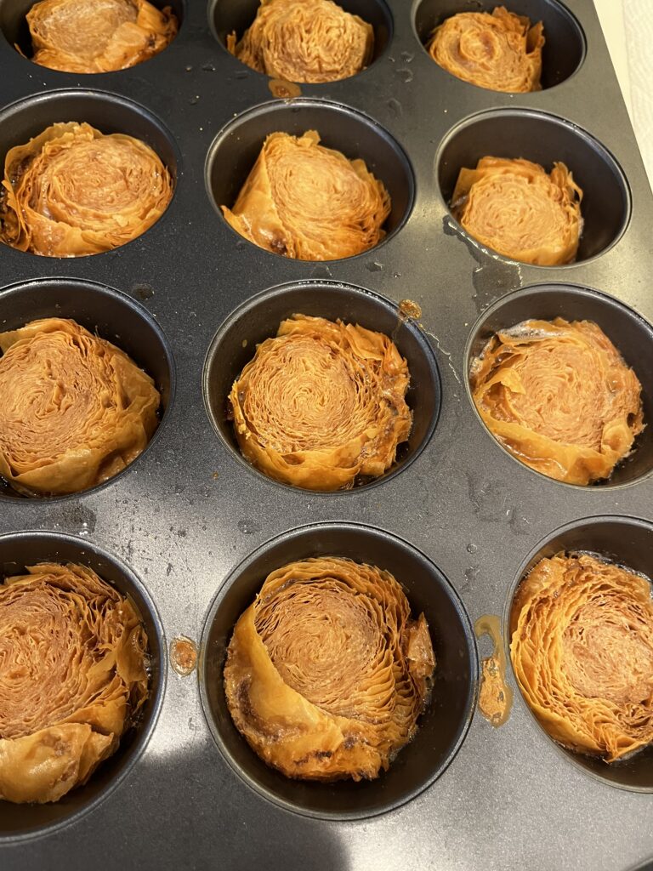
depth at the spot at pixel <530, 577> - 0.268 metres
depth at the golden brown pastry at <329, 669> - 0.255 metres
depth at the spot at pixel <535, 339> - 0.304 metres
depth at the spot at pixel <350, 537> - 0.266 metres
